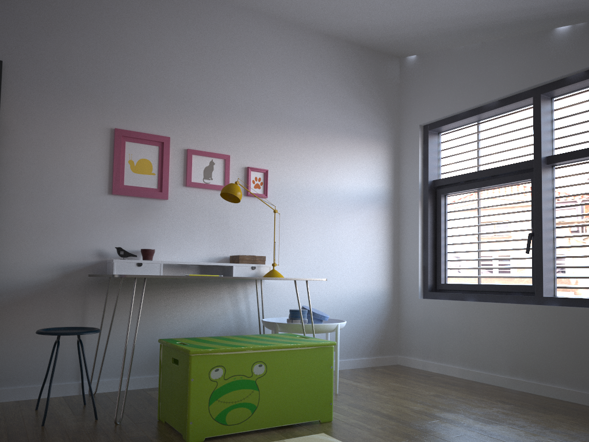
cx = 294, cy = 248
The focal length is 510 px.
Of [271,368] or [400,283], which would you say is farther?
[400,283]

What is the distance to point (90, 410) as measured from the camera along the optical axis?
9.25 ft

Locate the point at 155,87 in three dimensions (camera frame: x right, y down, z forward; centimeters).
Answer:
(-97, -112, 354)

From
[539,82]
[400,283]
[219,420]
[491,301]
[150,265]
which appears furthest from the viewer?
[400,283]

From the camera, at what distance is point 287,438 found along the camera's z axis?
2379mm

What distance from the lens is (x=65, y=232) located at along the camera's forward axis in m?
3.20

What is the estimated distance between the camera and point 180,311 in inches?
140

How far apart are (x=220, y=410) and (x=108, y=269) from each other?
138 centimetres

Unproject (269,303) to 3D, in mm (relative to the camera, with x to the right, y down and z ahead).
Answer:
(-193, 421, 3932)

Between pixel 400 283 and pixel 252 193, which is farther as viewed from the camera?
pixel 400 283

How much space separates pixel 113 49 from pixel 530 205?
123 inches

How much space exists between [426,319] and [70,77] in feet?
10.6

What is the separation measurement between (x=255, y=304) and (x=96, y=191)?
1389 millimetres

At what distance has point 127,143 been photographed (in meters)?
3.41

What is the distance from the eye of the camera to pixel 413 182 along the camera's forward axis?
14.9 ft

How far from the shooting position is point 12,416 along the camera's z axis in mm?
2666

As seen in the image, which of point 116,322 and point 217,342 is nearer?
point 217,342

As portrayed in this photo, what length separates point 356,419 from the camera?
2.74 m

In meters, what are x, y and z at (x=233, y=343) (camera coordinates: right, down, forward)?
(-0.30, 0.47, 2.53)

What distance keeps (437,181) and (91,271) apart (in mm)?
2899

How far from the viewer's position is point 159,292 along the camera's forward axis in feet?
11.4

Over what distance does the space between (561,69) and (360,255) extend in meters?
2.02

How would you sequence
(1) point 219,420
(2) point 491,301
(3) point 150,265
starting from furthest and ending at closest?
(2) point 491,301 > (3) point 150,265 > (1) point 219,420
